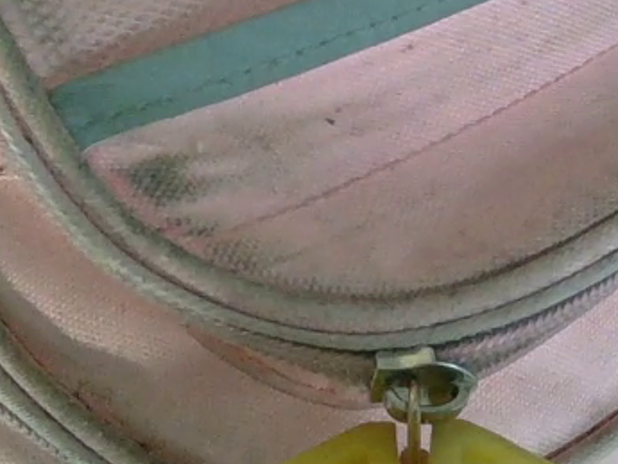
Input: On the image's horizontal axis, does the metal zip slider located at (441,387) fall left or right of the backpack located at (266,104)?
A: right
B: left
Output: A
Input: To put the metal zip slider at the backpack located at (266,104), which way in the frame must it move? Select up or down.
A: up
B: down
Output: A
